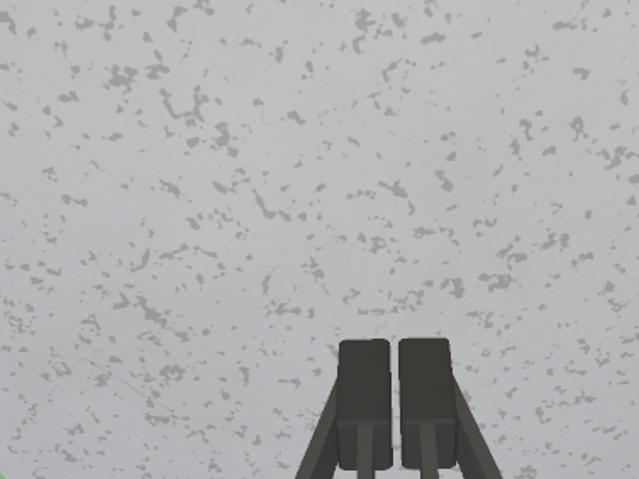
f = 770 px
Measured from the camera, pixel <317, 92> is 122 mm away.
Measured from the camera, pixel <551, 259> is 137 mm away.
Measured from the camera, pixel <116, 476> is 178 mm away.
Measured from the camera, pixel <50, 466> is 178 mm away.
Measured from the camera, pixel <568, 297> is 142 mm away.
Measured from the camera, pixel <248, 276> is 144 mm away.
